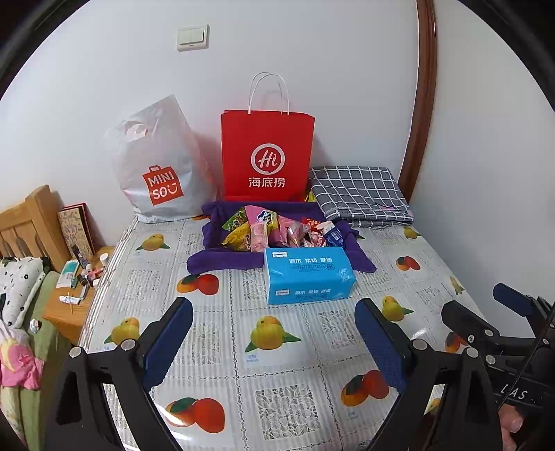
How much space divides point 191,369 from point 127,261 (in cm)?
29.5

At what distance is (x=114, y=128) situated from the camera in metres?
0.334

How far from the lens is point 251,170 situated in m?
0.518

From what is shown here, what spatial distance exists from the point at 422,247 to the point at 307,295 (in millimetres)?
421

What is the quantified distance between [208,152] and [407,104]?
73.7 centimetres

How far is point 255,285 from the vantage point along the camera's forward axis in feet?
1.293

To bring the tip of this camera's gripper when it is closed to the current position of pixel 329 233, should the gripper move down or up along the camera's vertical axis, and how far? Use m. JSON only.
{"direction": "up", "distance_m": 0.050}

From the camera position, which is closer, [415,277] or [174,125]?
[174,125]

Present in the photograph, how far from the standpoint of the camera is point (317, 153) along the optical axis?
64.8 centimetres

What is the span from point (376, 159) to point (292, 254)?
1.888ft

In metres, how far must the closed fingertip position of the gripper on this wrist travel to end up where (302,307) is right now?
0.250

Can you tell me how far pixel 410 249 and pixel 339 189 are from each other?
0.278 metres

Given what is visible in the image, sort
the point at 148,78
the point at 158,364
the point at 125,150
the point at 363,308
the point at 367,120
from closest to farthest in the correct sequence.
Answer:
the point at 158,364, the point at 363,308, the point at 125,150, the point at 148,78, the point at 367,120

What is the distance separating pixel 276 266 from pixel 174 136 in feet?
1.145

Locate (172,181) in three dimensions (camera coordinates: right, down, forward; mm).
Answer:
(-246, -145, 464)

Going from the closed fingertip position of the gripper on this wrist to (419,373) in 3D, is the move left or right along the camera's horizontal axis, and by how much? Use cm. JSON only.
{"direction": "right", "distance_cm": 5.2}

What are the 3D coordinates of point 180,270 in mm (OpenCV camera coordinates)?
(-189, 59, 404)

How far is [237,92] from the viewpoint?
49.1 cm

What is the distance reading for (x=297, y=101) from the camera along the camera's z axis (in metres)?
0.534

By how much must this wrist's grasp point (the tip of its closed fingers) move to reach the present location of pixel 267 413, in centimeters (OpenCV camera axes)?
(-0.8, 19.2, 8.4)

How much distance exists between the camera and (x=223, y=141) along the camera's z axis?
0.458 meters

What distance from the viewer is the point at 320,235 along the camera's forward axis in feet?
1.585

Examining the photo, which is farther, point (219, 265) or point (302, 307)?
point (219, 265)

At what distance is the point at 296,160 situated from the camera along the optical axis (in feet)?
1.700

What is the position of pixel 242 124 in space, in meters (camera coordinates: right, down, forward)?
(-0.071, -0.269, 0.439)

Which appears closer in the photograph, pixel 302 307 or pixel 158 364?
pixel 158 364

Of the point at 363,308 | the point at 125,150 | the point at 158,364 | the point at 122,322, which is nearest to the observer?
the point at 158,364
